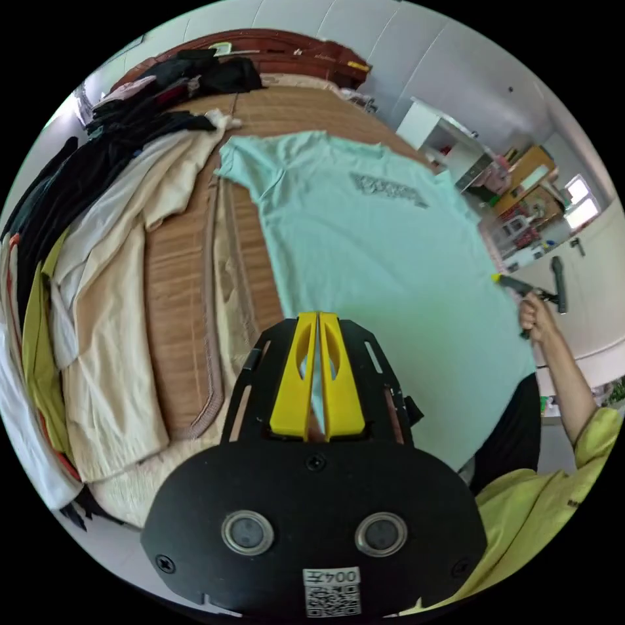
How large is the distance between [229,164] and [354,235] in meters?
0.241

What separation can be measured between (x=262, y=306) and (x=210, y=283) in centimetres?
6.4

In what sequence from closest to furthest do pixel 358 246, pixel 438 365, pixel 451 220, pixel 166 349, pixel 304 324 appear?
pixel 304 324 < pixel 166 349 < pixel 438 365 < pixel 358 246 < pixel 451 220

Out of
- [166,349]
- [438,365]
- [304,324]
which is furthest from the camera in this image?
[438,365]

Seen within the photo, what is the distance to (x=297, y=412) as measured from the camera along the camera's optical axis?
6.4cm

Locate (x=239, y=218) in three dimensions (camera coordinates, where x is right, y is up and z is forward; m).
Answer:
(-0.098, 0.126, 0.220)

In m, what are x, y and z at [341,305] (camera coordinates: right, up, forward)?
(0.032, 0.008, 0.204)

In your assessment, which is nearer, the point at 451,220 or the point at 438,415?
the point at 438,415

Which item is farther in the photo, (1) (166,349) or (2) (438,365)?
(2) (438,365)

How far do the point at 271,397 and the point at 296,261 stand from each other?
0.552 ft

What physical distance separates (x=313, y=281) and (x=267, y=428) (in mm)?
167

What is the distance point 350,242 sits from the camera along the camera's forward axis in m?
0.240

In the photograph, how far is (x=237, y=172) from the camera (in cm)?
23.1

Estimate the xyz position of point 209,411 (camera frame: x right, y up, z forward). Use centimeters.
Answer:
(-9.3, -8.8, 13.6)

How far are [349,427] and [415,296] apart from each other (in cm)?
22.7

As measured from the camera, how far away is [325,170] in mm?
286

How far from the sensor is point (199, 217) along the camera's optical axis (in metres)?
0.209

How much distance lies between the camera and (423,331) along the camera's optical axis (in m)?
0.214

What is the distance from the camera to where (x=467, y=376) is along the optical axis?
19.7 centimetres

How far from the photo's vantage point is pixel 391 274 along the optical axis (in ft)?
0.780

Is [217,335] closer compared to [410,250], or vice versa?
[217,335]

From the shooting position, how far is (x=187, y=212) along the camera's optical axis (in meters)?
0.207

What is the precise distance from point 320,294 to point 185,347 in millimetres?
152
